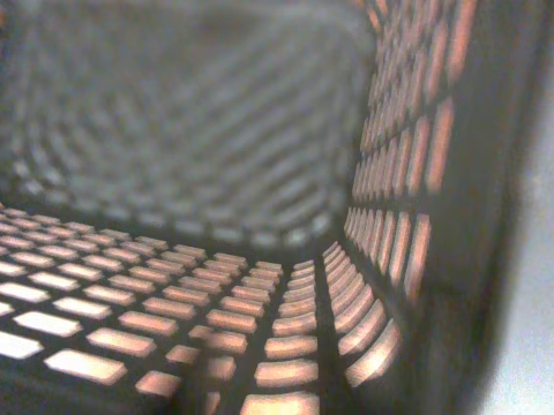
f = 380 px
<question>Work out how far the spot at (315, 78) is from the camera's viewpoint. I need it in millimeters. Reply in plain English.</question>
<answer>The spot at (315, 78) lies at roughly 328mm from the camera.</answer>
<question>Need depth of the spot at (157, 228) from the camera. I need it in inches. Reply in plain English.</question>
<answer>The depth of the spot at (157, 228) is 13.8in.</answer>
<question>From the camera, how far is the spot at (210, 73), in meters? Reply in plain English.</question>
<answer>Seen from the camera, the spot at (210, 73) lies at a depth of 0.342m.</answer>
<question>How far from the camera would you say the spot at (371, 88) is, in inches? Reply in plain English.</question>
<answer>Along the camera's viewing axis, the spot at (371, 88) is 12.1in out.</answer>
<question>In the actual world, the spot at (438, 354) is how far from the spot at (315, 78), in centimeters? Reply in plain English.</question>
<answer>As the crow flies, the spot at (438, 354) to the spot at (315, 78) is 27.7cm.</answer>
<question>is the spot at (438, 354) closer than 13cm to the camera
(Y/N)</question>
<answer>Y</answer>
